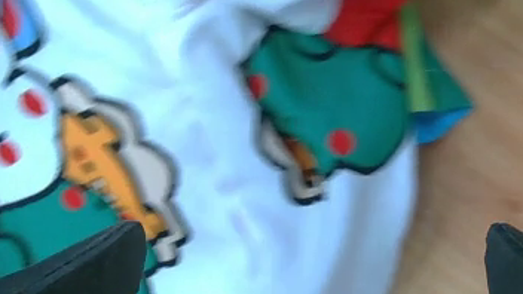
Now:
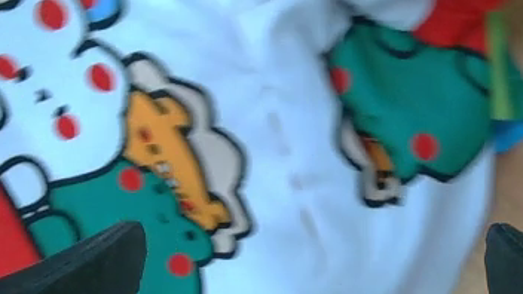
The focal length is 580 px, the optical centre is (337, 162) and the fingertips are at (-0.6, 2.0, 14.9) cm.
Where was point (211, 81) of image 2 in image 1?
[134, 97]
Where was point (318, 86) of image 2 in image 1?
[236, 94]
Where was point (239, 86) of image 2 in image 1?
[161, 100]
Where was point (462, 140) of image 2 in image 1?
[381, 133]
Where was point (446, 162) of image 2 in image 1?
[366, 155]
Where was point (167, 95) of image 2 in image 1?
[94, 114]
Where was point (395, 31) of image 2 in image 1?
[308, 36]
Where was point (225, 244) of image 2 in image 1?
[166, 252]
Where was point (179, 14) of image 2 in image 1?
[95, 36]
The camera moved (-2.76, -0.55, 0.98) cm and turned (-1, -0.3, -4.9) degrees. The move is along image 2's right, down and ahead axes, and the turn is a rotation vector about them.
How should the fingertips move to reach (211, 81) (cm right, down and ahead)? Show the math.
Match in image 1: (134, 97)
Lens distortion: small
With the camera's turn undone = (134, 97) rotated by (1, 0.3, 4.9) degrees = (144, 70)
Parallax in x = 144 − 211 = -67 px
Pixels from centre = 144 − 337 = -193 px
Depth = (focal length × move right − pixels from centre × move ahead) / parallax = (580 × (-2.76) − (-193) × 0.98) / (-67) = (-1600.8 − (-189.14)) / (-67) = -1411.66 / (-67) = 21.1 cm
Right of the camera = (x − centre x) × depth / focal length = (211 − 337) × 21.1 / 580 = -4.6 cm
Down from the camera = (y − centre y) × depth / focal length = (81 − 162) × 21.1 / 580 = -2.9 cm
From the fingertips = (right, down, depth) − fingertips = (-4.6, -2.9, 21.1) − (-0.6, 2.0, 14.9) = (-4.0, -4.9, 6.2) cm
Would closing now pinch that exact spot? no
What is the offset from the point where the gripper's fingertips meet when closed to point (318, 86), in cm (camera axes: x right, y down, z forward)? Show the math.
Match in image 1: (236, 94)
Lens distortion: small
With the camera's turn undone = (236, 94) rotated by (1, 0.3, 4.9) degrees = (246, 76)
Parallax in x = 246 − 318 = -72 px
Pixels from centre = 246 − 337 = -91 px
Depth = (focal length × move right − pixels from centre × move ahead) / parallax = (580 × (-2.76) − (-91) × 0.98) / (-72) = (-1600.8 − (-89.18)) / (-72) = -1511.62 / (-72) = 21.0 cm
Right of the camera = (x − centre x) × depth / focal length = (318 − 337) × 21.0 / 580 = -0.7 cm
Down from the camera = (y − centre y) × depth / focal length = (86 − 162) × 21.0 / 580 = -2.8 cm
From the fingertips = (right, down, depth) − fingertips = (-0.7, -2.8, 21.0) − (-0.6, 2.0, 14.9) = (-0.1, -4.8, 6.1) cm
Would closing now pinch that exact spot? no
